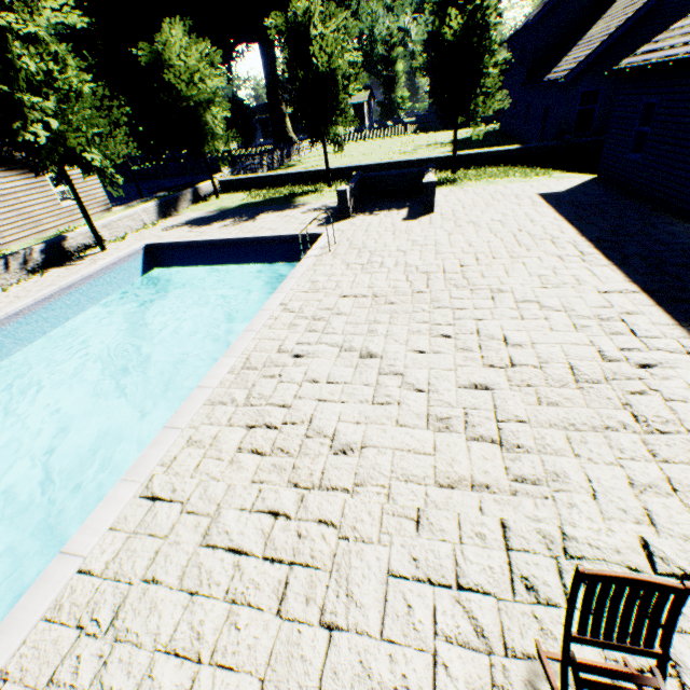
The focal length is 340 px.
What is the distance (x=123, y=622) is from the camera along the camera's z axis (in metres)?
2.94

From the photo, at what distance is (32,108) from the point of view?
9992 millimetres

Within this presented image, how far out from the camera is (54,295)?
10469 mm

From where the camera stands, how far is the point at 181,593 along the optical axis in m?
3.07

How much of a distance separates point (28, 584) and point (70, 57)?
14090 mm

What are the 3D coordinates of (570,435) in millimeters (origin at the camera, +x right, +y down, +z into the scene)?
(2580, 1028, 3941)

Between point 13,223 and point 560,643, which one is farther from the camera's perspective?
point 13,223

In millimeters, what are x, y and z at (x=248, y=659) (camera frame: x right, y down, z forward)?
(-737, 2402, 2637)

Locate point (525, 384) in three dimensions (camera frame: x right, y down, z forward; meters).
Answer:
(2.46, 0.54, 4.70)

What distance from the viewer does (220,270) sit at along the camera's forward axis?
13703 millimetres

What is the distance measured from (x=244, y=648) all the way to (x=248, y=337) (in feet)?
15.4

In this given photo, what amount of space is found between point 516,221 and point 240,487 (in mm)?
10602

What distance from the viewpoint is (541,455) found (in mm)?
3770

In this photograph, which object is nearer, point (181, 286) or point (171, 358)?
point (171, 358)

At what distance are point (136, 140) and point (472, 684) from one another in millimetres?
49591

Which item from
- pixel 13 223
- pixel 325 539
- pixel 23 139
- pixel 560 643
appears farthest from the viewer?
pixel 13 223

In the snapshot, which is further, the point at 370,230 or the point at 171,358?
the point at 370,230

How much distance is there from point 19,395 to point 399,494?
37.3ft

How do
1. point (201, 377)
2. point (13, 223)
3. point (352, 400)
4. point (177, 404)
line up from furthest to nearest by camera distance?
point (13, 223)
point (201, 377)
point (177, 404)
point (352, 400)

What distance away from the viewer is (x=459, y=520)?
331 centimetres

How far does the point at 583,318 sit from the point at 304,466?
5.18m

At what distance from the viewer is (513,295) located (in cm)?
673

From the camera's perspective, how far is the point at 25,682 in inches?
106
